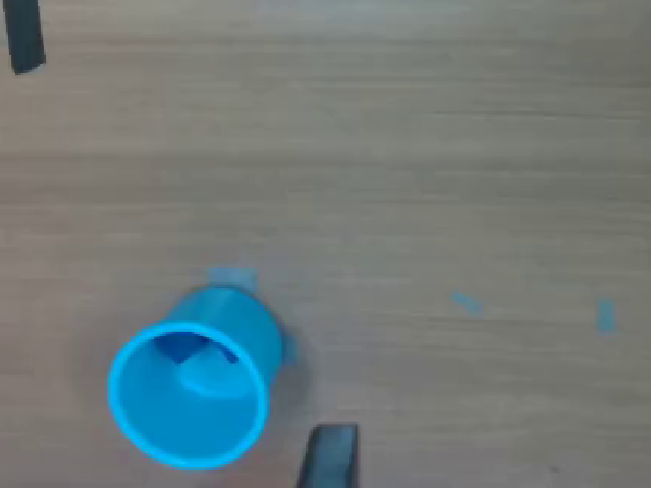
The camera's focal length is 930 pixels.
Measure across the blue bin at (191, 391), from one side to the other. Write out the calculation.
Actual span ≈ 9.5 cm
Edge pixels: (160, 323), (252, 444)
Span in pixels = √((252 - 160)² + (444 - 323)²) = 152 px
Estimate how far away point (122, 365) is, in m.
0.57
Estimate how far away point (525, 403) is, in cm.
63.9
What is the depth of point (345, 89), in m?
0.59
